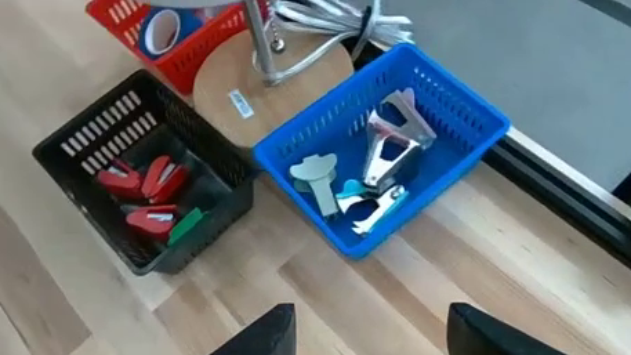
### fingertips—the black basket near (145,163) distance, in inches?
Around 13.7 in

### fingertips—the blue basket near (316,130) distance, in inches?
Around 10.5 in

